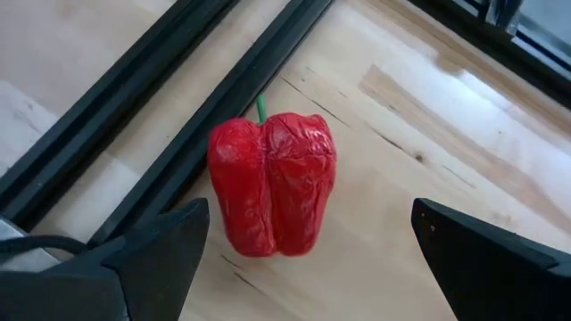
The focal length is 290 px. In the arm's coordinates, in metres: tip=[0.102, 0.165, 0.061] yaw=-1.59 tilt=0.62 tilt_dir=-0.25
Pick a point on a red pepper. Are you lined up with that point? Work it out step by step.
Red pepper: at (272, 182)
Where the gripper would land if it went straight down: (298, 218)
Gap right in the image ≈ -0.013 m
Gap up in the image ≈ 0.016 m
Image right, in the arm's axes = (cos(yaw), sin(yaw)) = (cos(-1.59), sin(-1.59)) = (-0.019, -1.000)
Image up, in the arm's axes = (-sin(yaw), cos(yaw)) = (1.000, -0.019)
Move = gap right * image right + gap up * image up = -0.013 * (-0.019, -1.000) + 0.016 * (1.000, -0.019) = (0.016, 0.013) m
Target = tip + move = (0.102, 0.165) + (0.016, 0.013) = (0.118, 0.178) m
Length of the move = sqrt(0.016^2 + 0.013^2) = 0.021 m
Lined up (within 0.02 m)? 0.021 >= 0.02, so no
